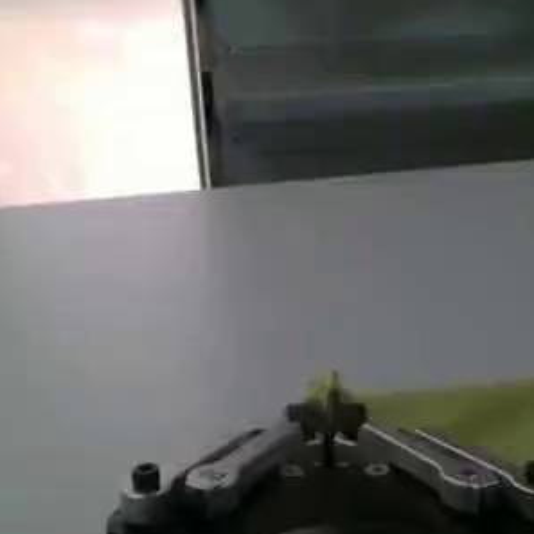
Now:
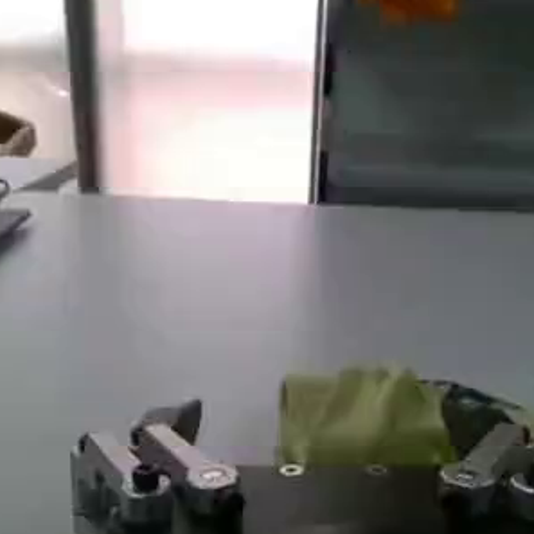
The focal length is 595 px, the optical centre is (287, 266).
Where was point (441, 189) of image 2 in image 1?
[350, 108]
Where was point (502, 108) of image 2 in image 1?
out of view
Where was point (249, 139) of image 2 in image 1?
[112, 62]
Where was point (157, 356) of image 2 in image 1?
out of view
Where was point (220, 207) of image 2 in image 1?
[63, 216]
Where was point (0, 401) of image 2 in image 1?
out of view
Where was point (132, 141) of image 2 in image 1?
out of view
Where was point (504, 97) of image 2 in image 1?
out of view
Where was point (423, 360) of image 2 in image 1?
out of view
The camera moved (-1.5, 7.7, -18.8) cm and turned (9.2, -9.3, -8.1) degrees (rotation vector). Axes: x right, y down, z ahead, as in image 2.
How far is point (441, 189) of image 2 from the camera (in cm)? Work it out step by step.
Match in image 1: (350, 108)
Lens distortion: small
Corrected for the turn = (350, 108) rotated by (-9.2, 9.3, 8.1) degrees = (462, 221)
Disparity in y = 221 - 189 = 32 px
Pixels from centre = 221 - 266 = -45 px
Depth = (focal length * move down - pixels from centre * move ahead) / disparity = (595 * 7.7 - (-45) * (-18.8)) / 32 = (4581.5 - 846) / 32 = 3735.5 / 32 = 116.7 cm
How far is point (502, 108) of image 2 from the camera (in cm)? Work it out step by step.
Match in image 1: out of view, so can't triangulate
Depth by eye ~ 146.6 cm
